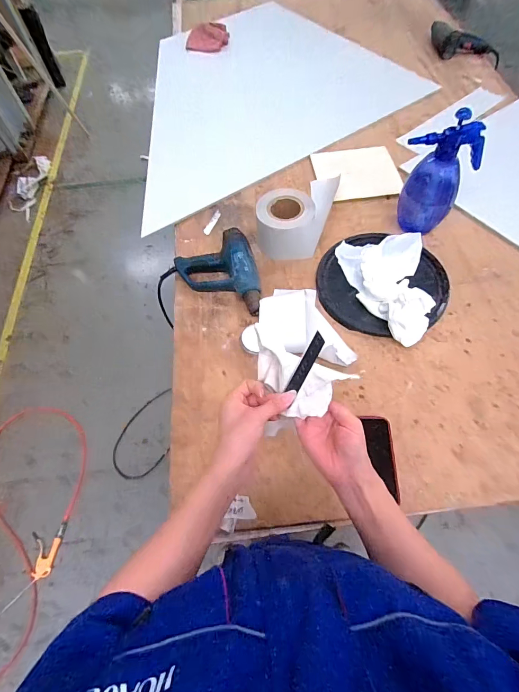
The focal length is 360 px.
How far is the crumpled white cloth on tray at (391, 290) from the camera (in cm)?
85.5
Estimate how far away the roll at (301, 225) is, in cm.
95.0
